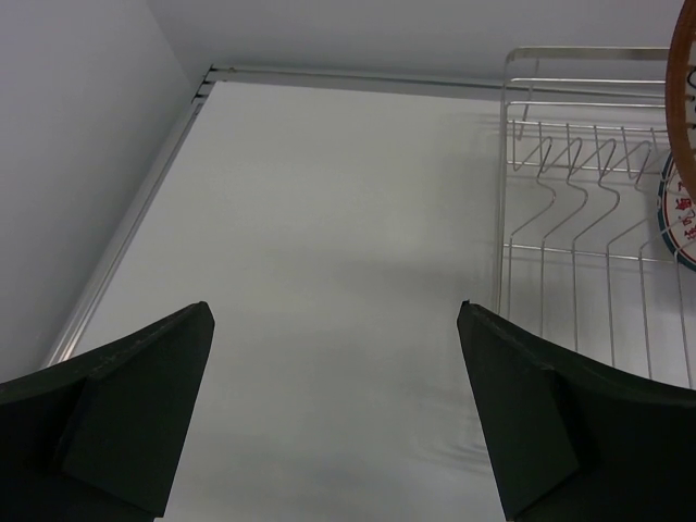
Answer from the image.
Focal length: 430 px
Input: I'm checking: pixel [621, 84] further than 100cm from the camera? (Y/N)
Output: N.
Input: which is nearer, pixel [544, 244] or pixel [449, 75]
Tell me briefly.
Output: Pretty sure it's pixel [544, 244].
Input: For this image, is the camera closer to pixel [569, 282] or not, when compared with pixel [47, 222]? (Y/N)
Output: Y.
